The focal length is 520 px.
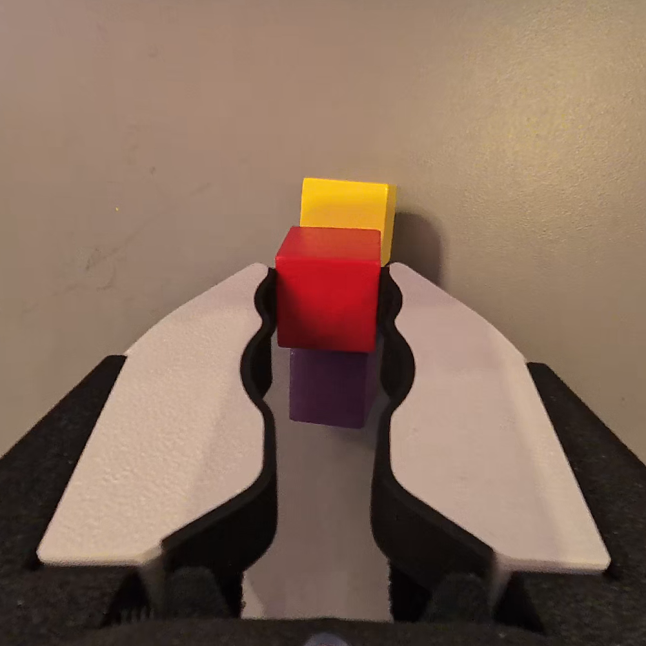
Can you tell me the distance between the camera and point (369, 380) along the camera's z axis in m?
0.157

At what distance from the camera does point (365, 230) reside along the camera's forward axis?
0.462 ft

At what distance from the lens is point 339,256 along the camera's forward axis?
123mm

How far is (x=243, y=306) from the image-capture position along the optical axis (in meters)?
0.108

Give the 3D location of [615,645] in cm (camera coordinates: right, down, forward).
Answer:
(3.1, 3.4, 5.6)

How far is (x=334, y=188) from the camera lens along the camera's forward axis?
146 millimetres

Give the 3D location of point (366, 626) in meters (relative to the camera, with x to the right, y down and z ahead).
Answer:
(0.005, 0.030, 0.054)

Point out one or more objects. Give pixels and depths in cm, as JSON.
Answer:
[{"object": "yellow cube", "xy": [346, 202], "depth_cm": 14.6}, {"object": "purple cube", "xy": [328, 387], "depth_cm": 15.5}, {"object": "red cube", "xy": [328, 299], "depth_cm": 12.6}]

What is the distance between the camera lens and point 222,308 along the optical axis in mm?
107

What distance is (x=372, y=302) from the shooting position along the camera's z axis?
125mm

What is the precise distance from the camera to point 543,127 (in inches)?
6.06
